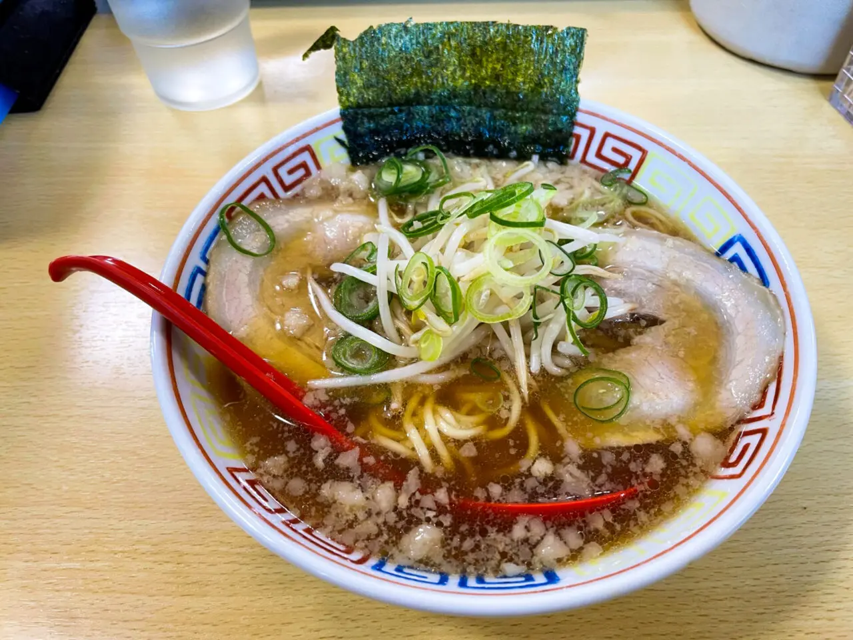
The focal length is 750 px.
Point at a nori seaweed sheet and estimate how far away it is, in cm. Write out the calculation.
Location: (459, 87)
Edge pixels: (305, 54), (576, 90)
Span in the image = √((576 - 305)² + (90 - 54)²) = 273 px
Actual span ≈ 10.7 cm
Distance from the camera = focal length × actual span / span in the image = 750 × 10.7 / 273 = 29.4 cm
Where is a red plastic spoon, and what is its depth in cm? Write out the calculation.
Location: (282, 383)
Edge pixels: (56, 259), (606, 507)
Span in the image = √((606 - 56)² + (507 - 259)²) = 603 px
Actual span ≈ 18.6 cm
Distance from the camera = focal length × actual span / span in the image = 750 × 18.6 / 603 = 23.1 cm
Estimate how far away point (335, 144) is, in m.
0.29
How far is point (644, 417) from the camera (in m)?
0.24
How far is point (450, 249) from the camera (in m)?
0.25
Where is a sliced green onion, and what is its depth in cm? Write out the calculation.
Location: (484, 297)
Edge pixels: (465, 295), (530, 305)
Span in the image = √((530 - 465)² + (305 - 295)²) = 66 px
Actual span ≈ 2.1 cm
Distance from the camera = focal length × actual span / span in the image = 750 × 2.1 / 66 = 23.9 cm
